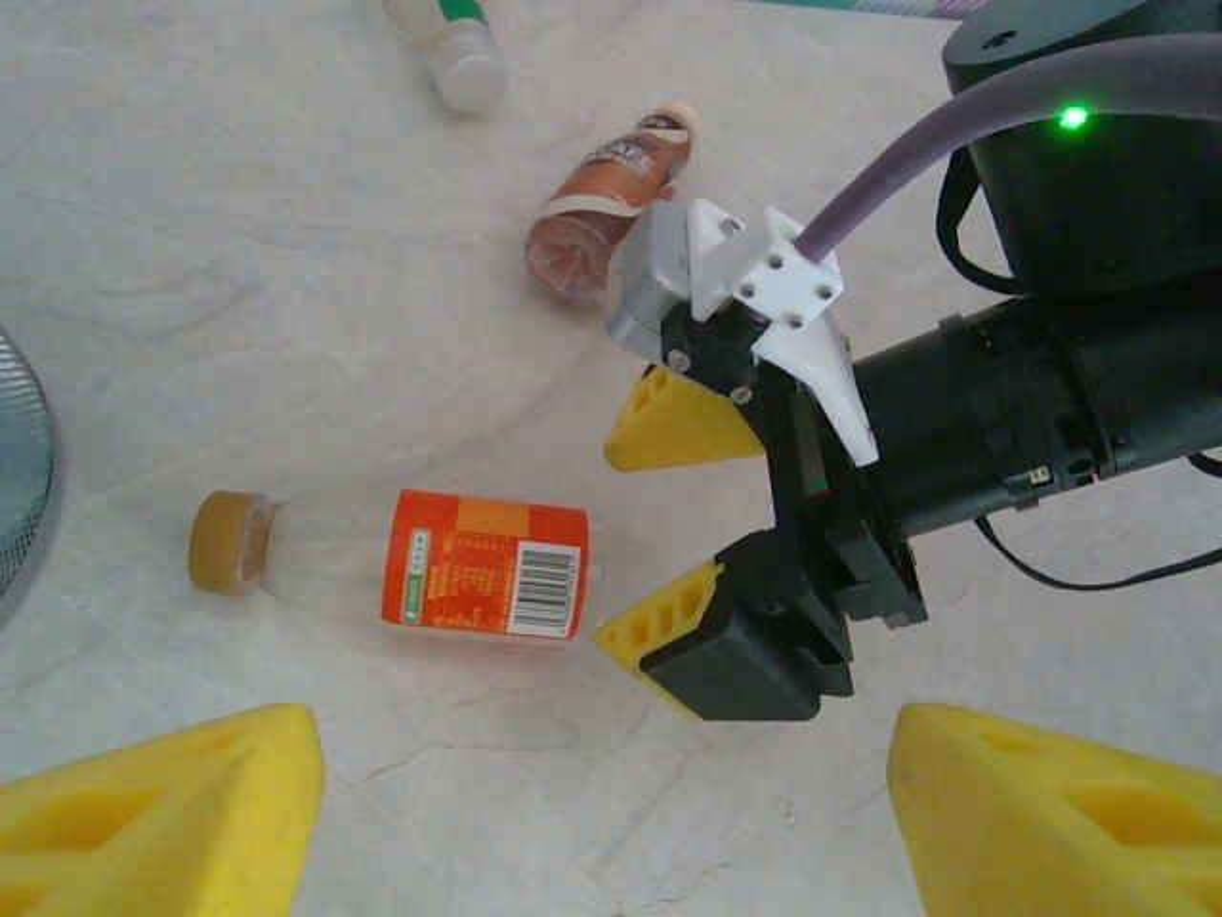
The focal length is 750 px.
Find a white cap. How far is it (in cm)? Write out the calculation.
Location: (468, 65)
Endpoints: (434, 83), (499, 50)
Size in the image = sqrt((499 - 434)^2 + (83 - 50)^2) = 73 px
Physical size: about 4.1 cm
Distance from the camera = focal length * physical size / size in the image = 750 * 4.1 / 73 = 42.1 cm
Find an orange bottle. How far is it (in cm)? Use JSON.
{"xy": [587, 218], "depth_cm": 36.1}
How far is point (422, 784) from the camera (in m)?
0.301
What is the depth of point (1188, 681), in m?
0.429
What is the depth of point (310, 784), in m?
0.090
